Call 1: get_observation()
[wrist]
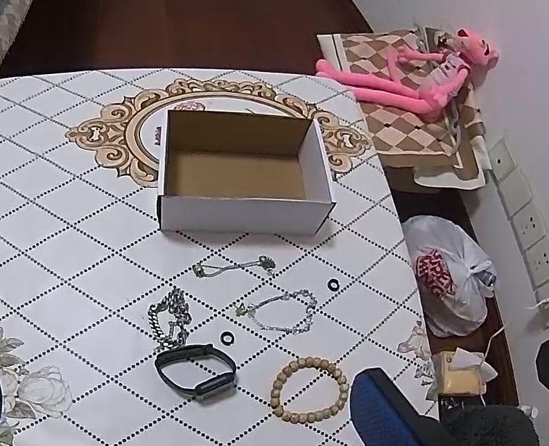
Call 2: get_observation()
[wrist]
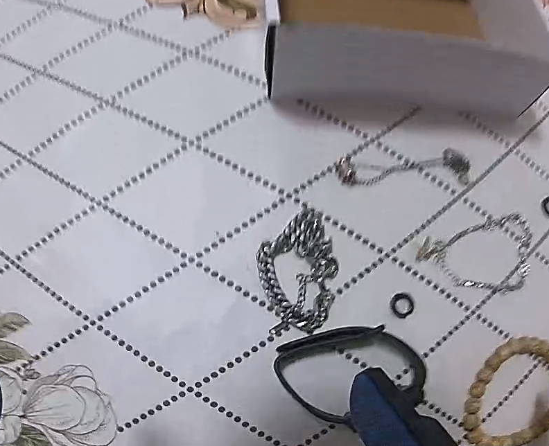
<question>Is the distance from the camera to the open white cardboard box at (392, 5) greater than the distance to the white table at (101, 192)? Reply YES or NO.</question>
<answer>YES.</answer>
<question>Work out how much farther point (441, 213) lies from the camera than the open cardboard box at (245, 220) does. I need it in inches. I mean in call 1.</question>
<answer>26.1 in.</answer>
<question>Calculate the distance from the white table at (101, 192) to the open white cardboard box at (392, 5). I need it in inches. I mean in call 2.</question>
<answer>9.6 in.</answer>
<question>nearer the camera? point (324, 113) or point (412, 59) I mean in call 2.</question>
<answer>Point (412, 59).</answer>
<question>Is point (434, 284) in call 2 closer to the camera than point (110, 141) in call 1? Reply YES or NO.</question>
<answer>YES.</answer>
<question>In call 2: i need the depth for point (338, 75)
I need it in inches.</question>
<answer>8.9 in.</answer>
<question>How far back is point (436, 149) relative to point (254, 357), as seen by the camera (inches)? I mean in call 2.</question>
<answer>1.6 in.</answer>
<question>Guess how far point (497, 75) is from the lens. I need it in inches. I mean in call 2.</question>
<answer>8.5 in.</answer>
